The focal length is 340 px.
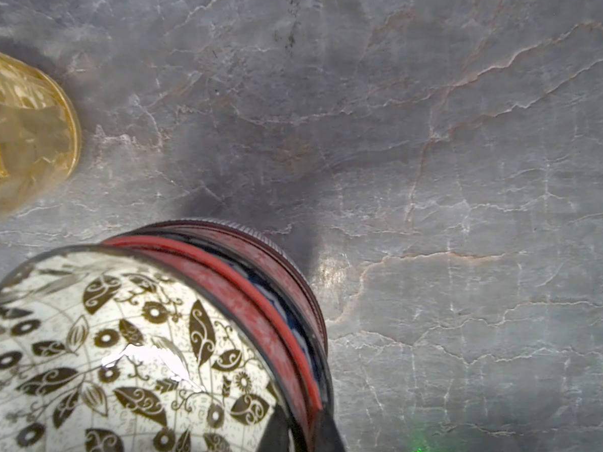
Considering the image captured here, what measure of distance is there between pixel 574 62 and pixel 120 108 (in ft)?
0.75

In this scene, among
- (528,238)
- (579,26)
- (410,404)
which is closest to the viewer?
(579,26)

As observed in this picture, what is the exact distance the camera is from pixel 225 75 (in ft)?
0.57

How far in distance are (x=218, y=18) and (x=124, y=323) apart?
0.460 feet

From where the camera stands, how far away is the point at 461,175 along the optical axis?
0.18 m

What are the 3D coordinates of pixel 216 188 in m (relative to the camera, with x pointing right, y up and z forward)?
(-0.047, 0.019, 0.188)

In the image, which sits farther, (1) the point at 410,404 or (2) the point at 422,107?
(1) the point at 410,404

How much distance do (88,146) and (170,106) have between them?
0.164ft

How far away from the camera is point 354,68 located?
0.17 m

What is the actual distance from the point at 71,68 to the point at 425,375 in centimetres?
26.1

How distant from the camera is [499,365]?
8.53 inches

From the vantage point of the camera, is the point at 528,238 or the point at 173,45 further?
the point at 528,238

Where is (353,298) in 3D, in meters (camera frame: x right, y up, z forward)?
(0.031, -0.041, 0.205)

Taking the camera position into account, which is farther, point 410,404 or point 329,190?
point 410,404

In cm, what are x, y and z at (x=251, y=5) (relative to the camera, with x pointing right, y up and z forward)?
(-2.4, 9.8, 16.4)

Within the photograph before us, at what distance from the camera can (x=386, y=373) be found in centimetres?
21.9

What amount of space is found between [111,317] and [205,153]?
88 mm

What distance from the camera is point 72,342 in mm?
137

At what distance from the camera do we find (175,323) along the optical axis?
0.508 feet

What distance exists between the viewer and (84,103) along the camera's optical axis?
0.580 feet

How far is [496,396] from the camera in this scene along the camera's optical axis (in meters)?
0.22

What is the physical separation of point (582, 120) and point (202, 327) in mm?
212

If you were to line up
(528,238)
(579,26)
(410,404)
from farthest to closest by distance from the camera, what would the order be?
(410,404) → (528,238) → (579,26)
